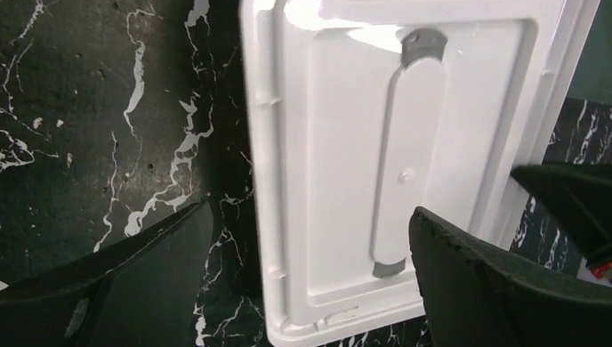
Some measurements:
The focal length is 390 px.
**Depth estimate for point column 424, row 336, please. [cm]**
roughly 50.4 cm

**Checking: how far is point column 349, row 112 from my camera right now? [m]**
roughly 0.228 m

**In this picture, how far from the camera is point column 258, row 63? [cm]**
roughly 18.9 cm

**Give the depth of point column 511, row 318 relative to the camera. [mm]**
roughly 72 mm

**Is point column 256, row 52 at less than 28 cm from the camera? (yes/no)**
yes

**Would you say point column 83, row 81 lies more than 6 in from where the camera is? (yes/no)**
yes

